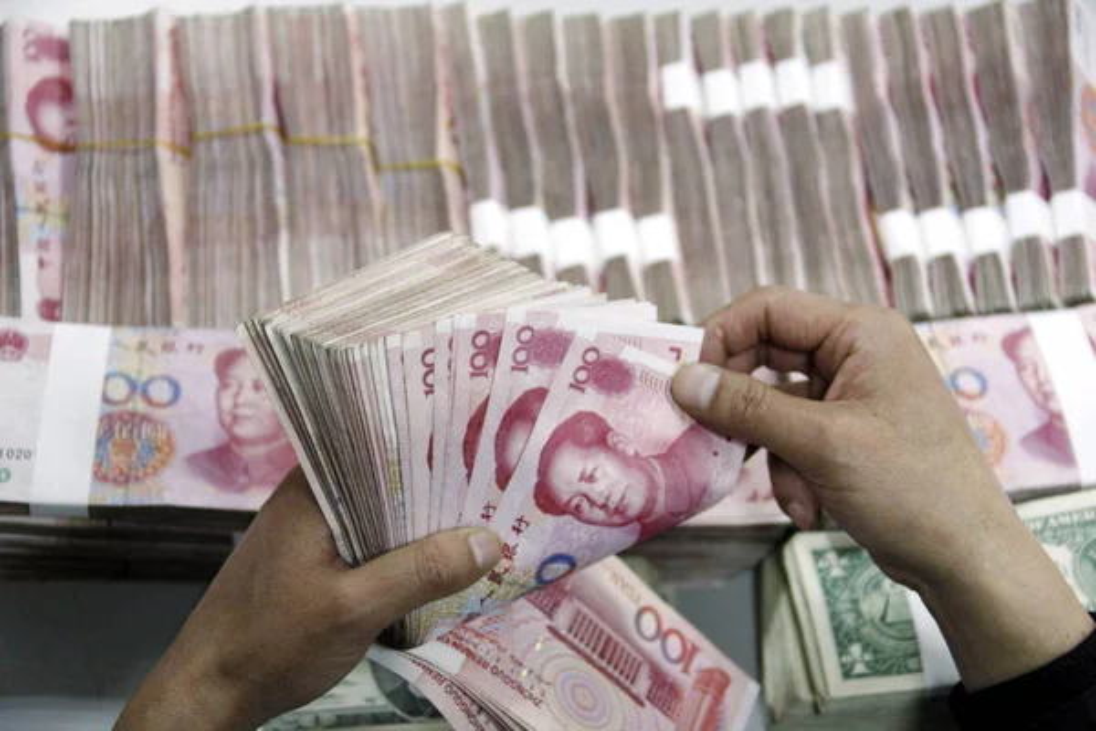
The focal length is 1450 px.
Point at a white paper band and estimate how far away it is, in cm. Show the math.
Pixel: (70, 421)
Endpoints: (57, 514), (83, 326)
Apparent span = sqrt((83 - 57)^2 + (514 - 326)^2) = 190 px
Real span ≈ 7.3 cm
Depth = focal length * real span / apparent span = 1450 * 7.3 / 190 = 55.7 cm
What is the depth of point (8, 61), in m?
0.623
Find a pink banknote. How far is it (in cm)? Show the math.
Pixel: (605, 461)
Endpoints: (492, 603), (700, 333)
Apparent span = sqrt((700 - 492)^2 + (603 - 333)^2) = 341 px
Real span ≈ 11.2 cm
Depth = focal length * real span / apparent span = 1450 * 11.2 / 341 = 47.6 cm
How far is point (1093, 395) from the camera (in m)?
0.605
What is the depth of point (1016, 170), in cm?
65.5
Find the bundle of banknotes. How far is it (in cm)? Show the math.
Pixel: (484, 417)
Endpoints: (247, 348), (733, 479)
Apparent span = sqrt((733 - 247)^2 + (479 - 348)^2) = 503 px
Real span ≈ 16.1 cm
Depth = focal length * real span / apparent span = 1450 * 16.1 / 503 = 46.4 cm
